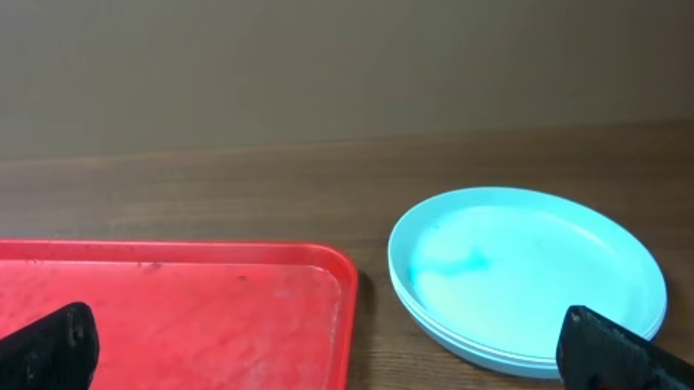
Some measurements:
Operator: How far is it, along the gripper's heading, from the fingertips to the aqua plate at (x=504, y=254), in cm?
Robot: 23.7 centimeters in the pointing direction.
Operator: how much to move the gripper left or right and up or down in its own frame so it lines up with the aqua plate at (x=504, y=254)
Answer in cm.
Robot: Move the gripper 13.7 centimeters to the right and 15.8 centimeters down.
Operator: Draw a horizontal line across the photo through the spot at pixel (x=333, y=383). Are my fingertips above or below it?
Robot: In the photo, the fingertips are above the spot at pixel (x=333, y=383).
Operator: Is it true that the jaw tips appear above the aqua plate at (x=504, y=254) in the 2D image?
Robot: No.
